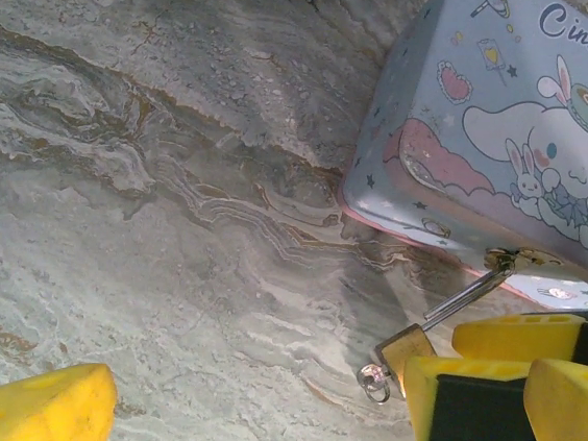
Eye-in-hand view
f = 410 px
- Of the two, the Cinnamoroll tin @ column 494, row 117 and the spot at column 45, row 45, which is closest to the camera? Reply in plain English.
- The Cinnamoroll tin @ column 494, row 117, it seems.
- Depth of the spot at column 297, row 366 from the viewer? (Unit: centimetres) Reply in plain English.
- It's about 20.5 cm away.
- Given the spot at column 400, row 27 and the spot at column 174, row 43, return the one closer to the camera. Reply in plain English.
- The spot at column 174, row 43 is closer to the camera.
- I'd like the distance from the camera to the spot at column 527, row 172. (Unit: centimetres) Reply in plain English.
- Estimated at 17.5 cm.
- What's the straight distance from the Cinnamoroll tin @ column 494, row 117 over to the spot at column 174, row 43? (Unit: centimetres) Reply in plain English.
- The distance is about 16.5 cm.
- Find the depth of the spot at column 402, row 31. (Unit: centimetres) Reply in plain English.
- 24.0 cm from the camera.
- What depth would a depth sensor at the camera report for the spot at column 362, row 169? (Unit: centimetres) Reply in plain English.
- Estimated at 19.7 cm.
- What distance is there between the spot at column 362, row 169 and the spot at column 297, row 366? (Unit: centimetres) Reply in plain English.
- About 10.4 cm, straight-line.
